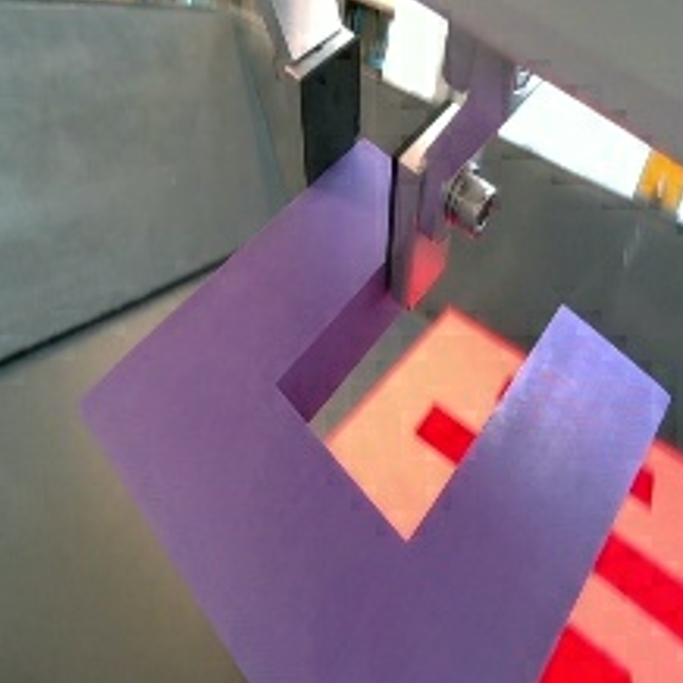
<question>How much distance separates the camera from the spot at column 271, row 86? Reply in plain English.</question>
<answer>Seen from the camera, the spot at column 271, row 86 lies at a depth of 0.56 m.</answer>
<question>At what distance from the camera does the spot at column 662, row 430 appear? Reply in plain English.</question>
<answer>The spot at column 662, row 430 appears at a camera distance of 0.41 m.</answer>
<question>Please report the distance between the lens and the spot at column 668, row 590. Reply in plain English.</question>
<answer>The range from the camera to the spot at column 668, row 590 is 0.26 m.</answer>
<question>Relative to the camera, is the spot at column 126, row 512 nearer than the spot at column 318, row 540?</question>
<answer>No.</answer>
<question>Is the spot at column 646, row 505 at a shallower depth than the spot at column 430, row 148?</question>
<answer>No.</answer>
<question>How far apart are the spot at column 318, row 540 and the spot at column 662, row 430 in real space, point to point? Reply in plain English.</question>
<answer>Measured in 3D, the distance from the spot at column 318, row 540 to the spot at column 662, row 430 is 0.41 m.</answer>
